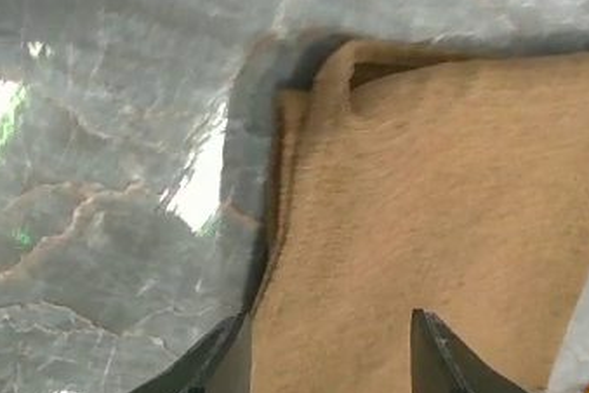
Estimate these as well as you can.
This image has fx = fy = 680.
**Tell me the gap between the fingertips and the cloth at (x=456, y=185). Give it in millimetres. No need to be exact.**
156 mm

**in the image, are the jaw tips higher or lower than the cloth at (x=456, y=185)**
lower

